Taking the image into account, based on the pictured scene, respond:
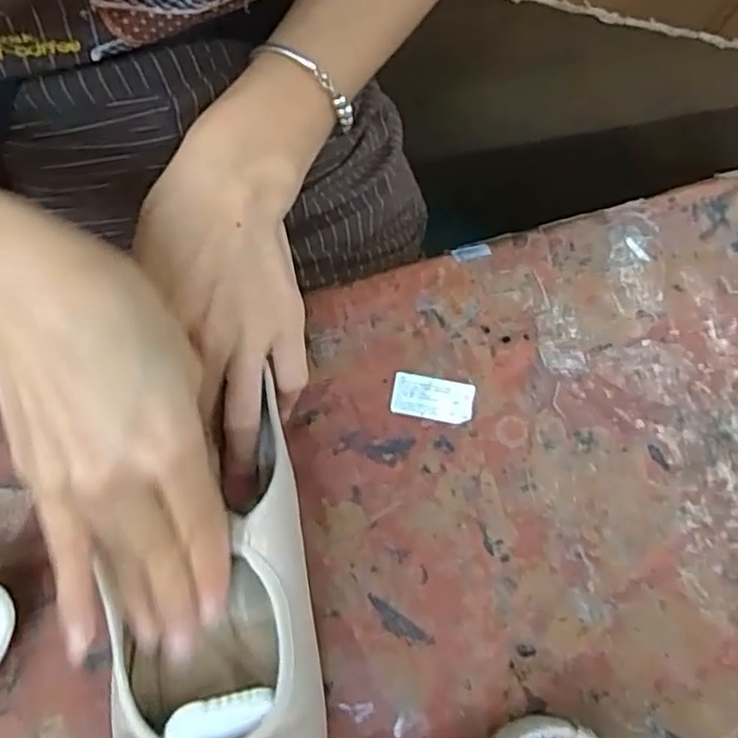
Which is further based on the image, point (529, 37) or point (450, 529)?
point (529, 37)

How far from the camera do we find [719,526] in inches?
13.21

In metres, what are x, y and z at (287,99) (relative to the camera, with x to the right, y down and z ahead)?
(-0.037, -0.122, 0.289)

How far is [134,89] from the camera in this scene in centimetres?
32.0

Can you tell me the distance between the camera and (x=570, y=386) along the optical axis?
1.129ft

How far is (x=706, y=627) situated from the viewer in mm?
328

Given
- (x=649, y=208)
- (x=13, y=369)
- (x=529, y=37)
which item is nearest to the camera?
(x=13, y=369)

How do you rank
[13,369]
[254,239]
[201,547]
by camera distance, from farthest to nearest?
1. [254,239]
2. [201,547]
3. [13,369]

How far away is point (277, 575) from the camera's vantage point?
0.918 feet

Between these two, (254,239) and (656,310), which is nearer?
(254,239)

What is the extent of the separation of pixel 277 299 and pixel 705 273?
9.11 inches

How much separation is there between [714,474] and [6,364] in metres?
0.32

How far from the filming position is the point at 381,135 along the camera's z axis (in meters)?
0.45

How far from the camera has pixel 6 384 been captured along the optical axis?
9.17 inches

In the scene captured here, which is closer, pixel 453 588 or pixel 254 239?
pixel 254 239

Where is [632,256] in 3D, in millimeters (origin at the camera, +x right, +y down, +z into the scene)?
(142, -62, 359)

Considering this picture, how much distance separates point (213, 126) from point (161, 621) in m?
0.20

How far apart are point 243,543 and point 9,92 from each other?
0.24m

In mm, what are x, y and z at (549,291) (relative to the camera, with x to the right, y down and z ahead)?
(96, -43, 353)

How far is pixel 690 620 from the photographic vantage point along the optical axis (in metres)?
0.33

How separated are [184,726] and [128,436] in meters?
0.12

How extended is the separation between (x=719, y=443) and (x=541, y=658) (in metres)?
0.14

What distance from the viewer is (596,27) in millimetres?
683
